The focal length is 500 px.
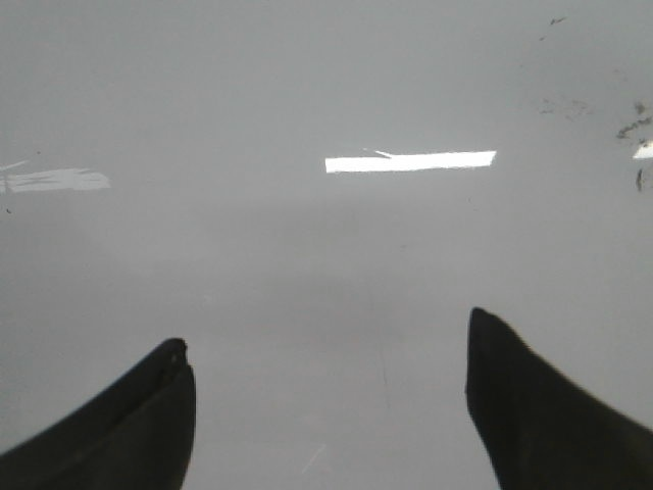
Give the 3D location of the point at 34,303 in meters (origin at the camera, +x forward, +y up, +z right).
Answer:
(0.391, -0.054, -0.223)

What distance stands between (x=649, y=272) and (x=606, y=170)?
75 millimetres

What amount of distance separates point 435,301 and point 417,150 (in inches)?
4.22

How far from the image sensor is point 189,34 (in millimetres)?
356

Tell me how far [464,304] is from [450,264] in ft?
0.10

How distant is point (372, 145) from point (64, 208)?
9.21 inches

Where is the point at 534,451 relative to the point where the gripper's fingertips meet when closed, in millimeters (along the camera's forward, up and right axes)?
(-32, -5, 32)

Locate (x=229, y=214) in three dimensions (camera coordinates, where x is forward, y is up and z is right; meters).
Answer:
(0.367, 0.013, -0.069)

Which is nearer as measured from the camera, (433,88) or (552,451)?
(552,451)

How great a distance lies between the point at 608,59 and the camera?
33.2 cm

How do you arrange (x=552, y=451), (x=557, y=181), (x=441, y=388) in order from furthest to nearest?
(x=441, y=388), (x=557, y=181), (x=552, y=451)

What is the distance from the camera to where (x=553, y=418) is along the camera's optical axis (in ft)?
0.26

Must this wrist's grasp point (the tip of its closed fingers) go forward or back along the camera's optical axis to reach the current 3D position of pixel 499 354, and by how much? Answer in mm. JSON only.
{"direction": "back", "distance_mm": 18}

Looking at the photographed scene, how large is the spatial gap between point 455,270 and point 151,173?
23.0 centimetres

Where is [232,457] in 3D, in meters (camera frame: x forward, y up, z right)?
(0.392, -0.174, -0.071)

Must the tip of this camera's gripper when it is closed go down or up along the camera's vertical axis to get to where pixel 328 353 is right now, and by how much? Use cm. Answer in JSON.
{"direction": "down", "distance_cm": 5.7}

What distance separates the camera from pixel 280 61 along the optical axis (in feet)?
1.15

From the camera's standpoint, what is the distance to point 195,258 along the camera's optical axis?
0.37 m

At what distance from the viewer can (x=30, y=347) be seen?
396 millimetres

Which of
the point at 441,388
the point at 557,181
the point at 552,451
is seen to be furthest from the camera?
the point at 441,388

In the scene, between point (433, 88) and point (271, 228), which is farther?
point (271, 228)

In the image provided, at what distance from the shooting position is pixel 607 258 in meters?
0.34

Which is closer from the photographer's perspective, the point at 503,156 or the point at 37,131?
the point at 503,156

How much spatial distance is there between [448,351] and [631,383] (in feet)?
0.41

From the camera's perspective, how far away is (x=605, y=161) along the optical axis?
339mm

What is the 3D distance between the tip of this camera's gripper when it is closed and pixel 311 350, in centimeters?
26.2

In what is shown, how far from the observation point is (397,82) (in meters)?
0.34
